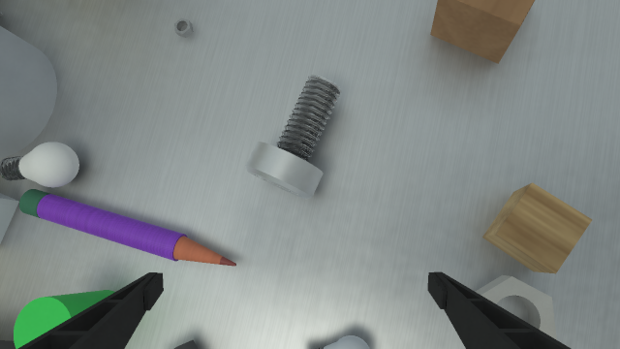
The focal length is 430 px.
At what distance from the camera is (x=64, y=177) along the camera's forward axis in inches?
9.77

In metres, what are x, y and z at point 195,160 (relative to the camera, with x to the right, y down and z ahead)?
(-0.067, -0.008, 0.254)

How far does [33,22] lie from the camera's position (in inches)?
11.50

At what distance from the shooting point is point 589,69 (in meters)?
0.227

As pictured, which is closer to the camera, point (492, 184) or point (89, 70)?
point (492, 184)

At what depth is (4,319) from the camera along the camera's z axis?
25.5 centimetres

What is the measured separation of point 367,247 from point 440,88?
96 millimetres

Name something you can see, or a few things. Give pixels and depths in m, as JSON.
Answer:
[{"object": "bolt", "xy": [297, 142], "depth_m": 0.217}, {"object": "cube", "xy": [537, 229], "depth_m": 0.190}, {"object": "marker", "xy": [117, 228], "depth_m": 0.237}, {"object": "bulb", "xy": [43, 165], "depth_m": 0.240}, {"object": "nut", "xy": [532, 301], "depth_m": 0.196}]

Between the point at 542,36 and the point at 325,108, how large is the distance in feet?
0.410

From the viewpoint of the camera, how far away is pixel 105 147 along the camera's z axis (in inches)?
10.44

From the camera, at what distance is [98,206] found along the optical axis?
10.17 inches

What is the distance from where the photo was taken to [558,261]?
0.186 meters

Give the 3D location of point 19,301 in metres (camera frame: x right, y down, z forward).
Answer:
(-0.171, 0.075, 0.255)

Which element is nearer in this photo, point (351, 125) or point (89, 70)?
point (351, 125)

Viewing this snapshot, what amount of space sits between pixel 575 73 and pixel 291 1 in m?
0.164

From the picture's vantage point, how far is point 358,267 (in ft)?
0.746

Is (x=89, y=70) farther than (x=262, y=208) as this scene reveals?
Yes

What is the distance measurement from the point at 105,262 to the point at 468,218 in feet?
0.670
